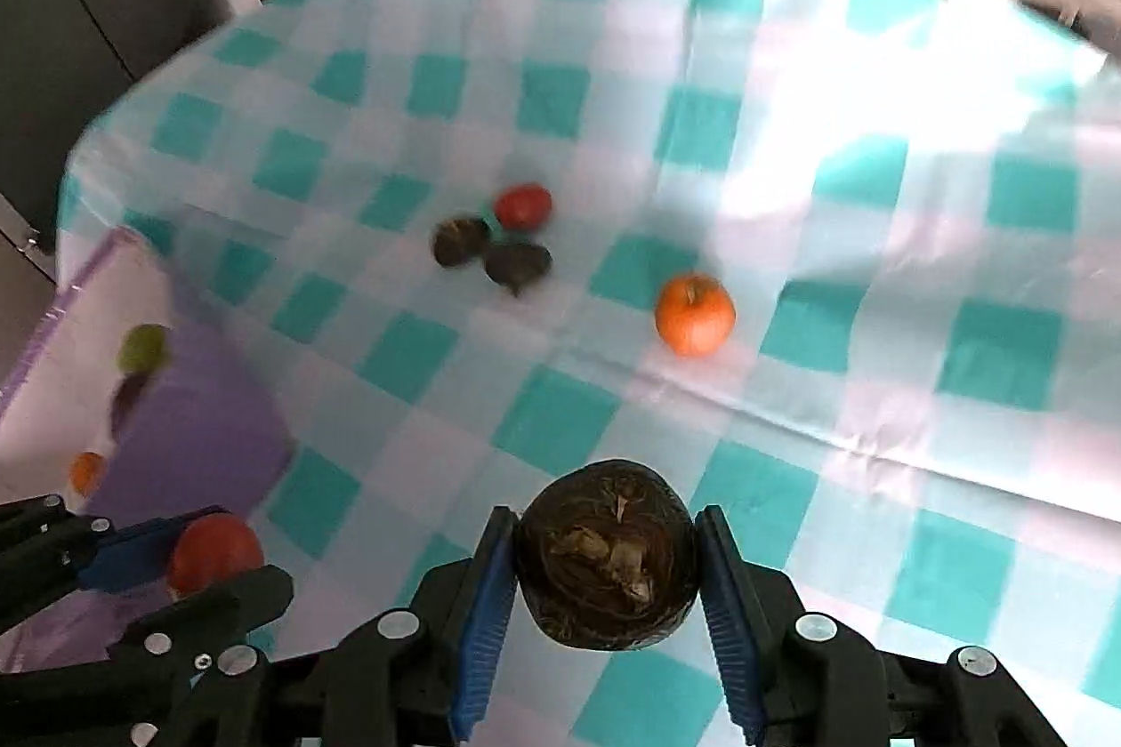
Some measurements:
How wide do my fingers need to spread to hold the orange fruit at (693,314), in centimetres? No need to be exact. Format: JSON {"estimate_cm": 4}
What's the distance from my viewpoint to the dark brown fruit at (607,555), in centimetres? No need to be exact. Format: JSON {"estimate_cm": 11}
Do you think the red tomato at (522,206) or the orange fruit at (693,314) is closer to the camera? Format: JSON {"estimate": "orange fruit"}
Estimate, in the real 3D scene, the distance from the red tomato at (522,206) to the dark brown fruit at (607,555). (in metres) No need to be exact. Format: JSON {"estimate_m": 0.29}
